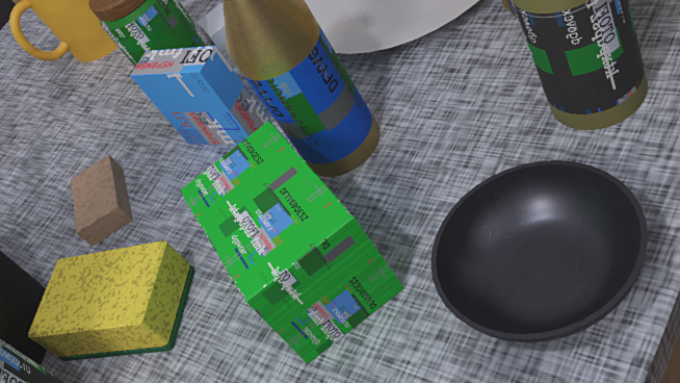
**Can you tell how far the box @ (289,243) is from the camera?**
44 cm.

**Can you tell how far the sponge @ (113,303) is from the camera?**
53 cm.

**Can you tell how far point (340,305) is from the camera?**
47 cm.

